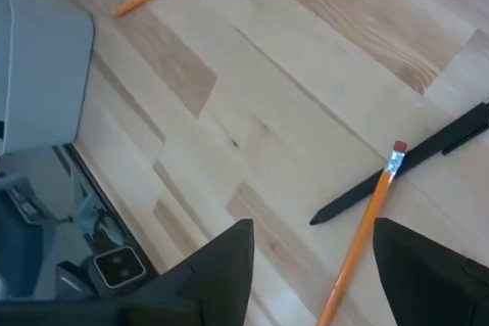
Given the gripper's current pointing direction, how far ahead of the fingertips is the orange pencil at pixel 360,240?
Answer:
98 mm
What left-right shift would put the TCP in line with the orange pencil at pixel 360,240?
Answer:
43 mm right
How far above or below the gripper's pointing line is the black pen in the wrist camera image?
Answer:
18 mm up
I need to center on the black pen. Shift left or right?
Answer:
Right
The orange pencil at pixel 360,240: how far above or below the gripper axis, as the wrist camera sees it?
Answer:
66 mm down
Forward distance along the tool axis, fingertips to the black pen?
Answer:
81 mm
